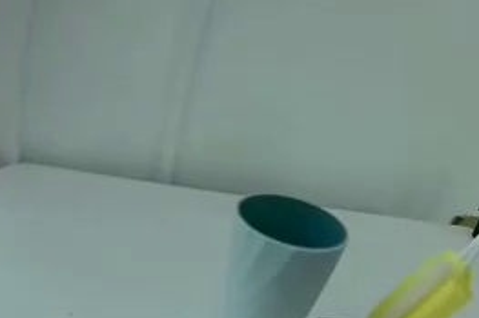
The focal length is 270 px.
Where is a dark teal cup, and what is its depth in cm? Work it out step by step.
Position in the image: (288, 269)
Edge pixels: (229, 270), (322, 287)
Size in the image = √((322 - 229)² + (287 - 270)²) = 95 px
Physical size ≈ 6.1 cm
Distance from the camera = focal length × physical size / size in the image = 270 × 6.1 / 95 = 17.3 cm
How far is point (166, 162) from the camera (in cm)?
48.4
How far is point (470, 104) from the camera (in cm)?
69.9
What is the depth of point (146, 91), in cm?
42.2
